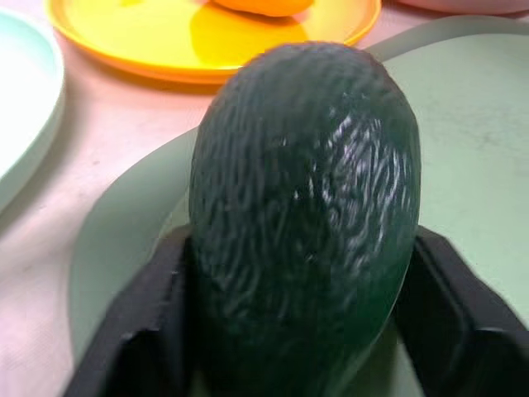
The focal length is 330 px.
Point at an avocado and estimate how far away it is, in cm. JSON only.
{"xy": [306, 185], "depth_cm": 6.1}
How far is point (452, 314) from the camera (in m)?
0.062
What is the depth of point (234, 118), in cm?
6.8
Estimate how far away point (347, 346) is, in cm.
6.2
